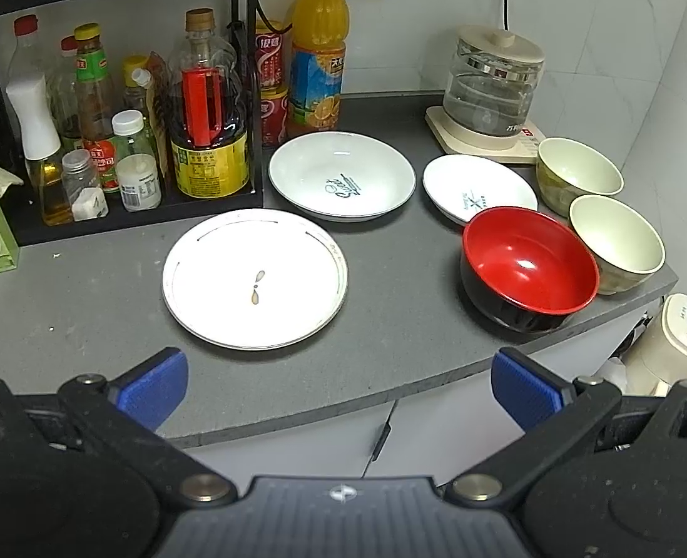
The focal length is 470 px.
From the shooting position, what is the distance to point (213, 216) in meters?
0.609

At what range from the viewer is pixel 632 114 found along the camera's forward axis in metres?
1.105

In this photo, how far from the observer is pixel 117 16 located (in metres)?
0.535

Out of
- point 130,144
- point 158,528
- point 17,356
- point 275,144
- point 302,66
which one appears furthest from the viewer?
point 275,144

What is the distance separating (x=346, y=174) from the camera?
27.31 inches

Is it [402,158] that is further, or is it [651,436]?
[402,158]

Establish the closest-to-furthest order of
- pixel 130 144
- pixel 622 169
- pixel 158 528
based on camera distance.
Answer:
pixel 158 528 → pixel 130 144 → pixel 622 169

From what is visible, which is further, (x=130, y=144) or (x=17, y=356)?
(x=130, y=144)

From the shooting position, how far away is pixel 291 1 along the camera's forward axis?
0.624 meters

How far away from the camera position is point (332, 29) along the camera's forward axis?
23.52 inches

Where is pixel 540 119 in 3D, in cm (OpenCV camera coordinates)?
(47.2, -37.2, 99.7)

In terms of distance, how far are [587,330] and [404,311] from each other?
0.283m

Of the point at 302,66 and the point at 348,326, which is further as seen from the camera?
the point at 302,66

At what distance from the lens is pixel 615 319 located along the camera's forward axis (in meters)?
0.623

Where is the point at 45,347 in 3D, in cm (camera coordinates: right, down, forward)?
(-33.0, 8.3, 44.1)

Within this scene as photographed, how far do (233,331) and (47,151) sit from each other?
327 mm

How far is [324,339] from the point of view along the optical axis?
1.637 feet

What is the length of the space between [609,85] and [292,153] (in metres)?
0.883

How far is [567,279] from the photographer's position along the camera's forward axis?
53.0 cm

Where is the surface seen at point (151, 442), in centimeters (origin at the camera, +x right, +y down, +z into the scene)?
(-3.3, 2.9, 7.2)

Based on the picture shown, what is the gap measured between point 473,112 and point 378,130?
17.6 cm

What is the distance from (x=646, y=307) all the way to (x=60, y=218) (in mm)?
903

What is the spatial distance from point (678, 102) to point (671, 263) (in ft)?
1.584
